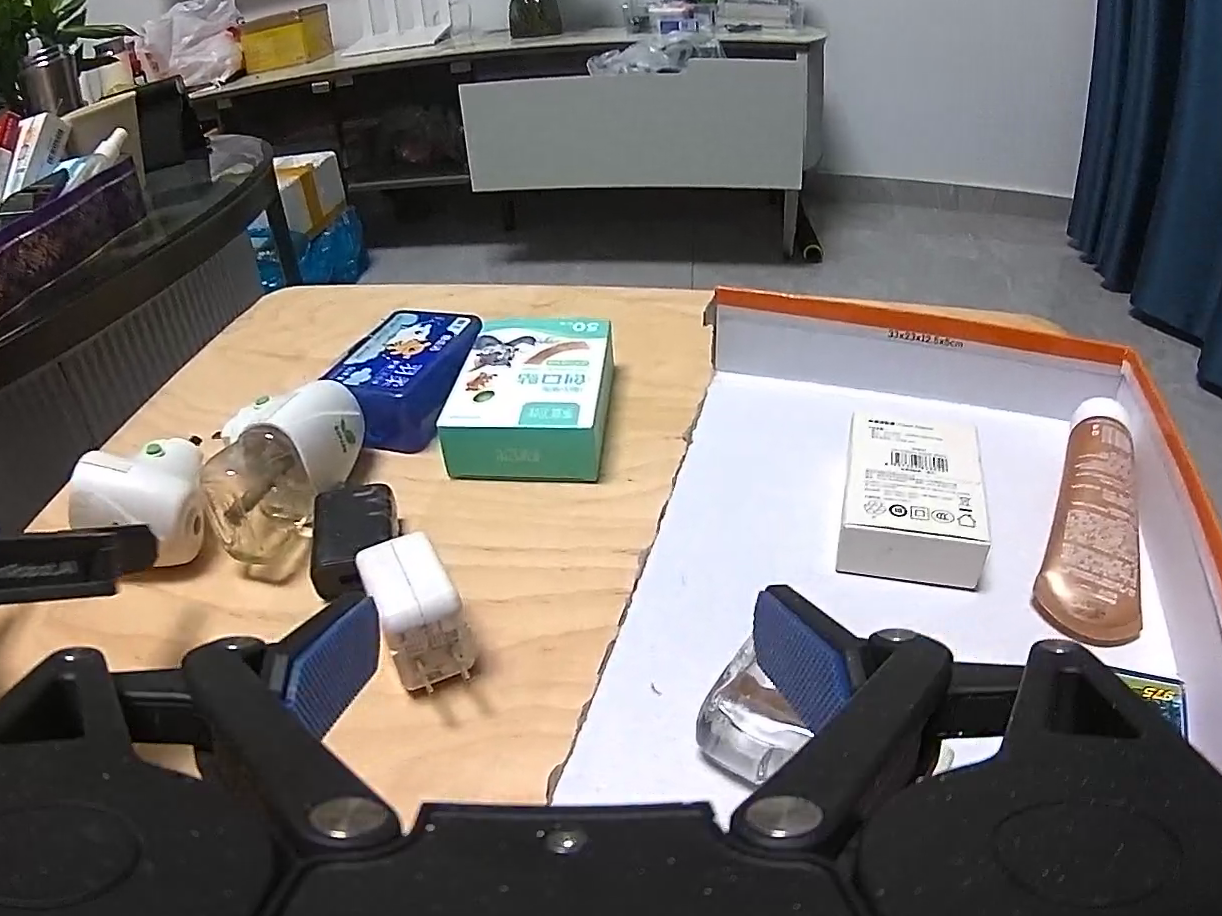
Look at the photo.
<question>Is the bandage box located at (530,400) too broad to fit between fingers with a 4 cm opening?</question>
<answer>Yes.</answer>
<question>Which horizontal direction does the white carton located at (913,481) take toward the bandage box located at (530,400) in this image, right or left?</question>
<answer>Left.</answer>
